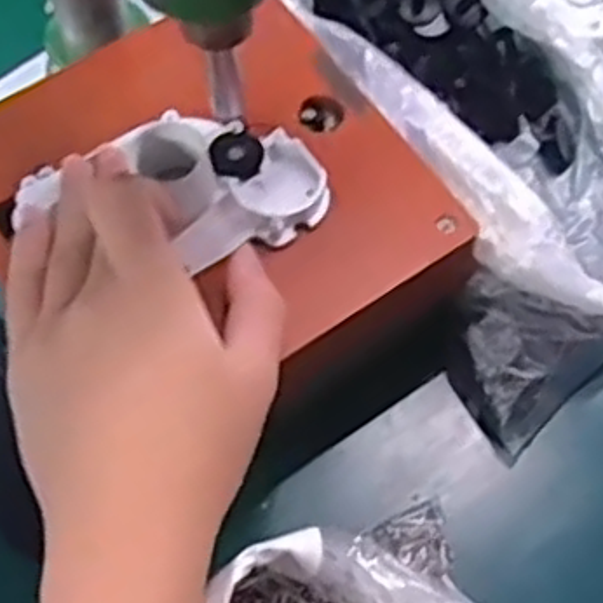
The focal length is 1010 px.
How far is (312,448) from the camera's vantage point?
1.325 feet

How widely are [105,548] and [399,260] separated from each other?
14.1cm

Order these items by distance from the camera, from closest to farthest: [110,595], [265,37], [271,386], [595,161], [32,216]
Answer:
1. [110,595]
2. [271,386]
3. [32,216]
4. [265,37]
5. [595,161]

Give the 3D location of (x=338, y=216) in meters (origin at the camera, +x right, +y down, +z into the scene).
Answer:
(0.014, -0.031, 0.368)

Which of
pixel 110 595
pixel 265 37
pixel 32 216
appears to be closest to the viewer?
pixel 110 595

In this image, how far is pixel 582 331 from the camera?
0.393 metres

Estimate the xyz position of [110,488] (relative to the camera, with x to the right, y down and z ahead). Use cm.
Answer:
(-5.5, 5.4, 29.9)

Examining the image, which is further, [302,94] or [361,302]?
[302,94]

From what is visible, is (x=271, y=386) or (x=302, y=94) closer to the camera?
(x=271, y=386)

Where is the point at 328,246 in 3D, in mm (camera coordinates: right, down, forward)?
(10, -20, 364)

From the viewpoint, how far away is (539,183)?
453mm

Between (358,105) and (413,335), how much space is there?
3.65 inches

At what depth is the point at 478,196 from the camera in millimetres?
390

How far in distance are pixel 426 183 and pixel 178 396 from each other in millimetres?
130

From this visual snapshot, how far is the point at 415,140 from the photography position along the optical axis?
0.402 meters

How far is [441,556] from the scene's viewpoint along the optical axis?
365 mm

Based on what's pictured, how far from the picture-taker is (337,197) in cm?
37.1

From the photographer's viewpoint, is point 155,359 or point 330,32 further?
point 330,32

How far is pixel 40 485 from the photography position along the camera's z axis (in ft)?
1.040

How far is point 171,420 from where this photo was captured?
0.304 metres

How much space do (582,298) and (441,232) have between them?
64 mm

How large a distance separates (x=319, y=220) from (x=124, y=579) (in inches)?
5.61

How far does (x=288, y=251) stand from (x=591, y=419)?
0.327 m
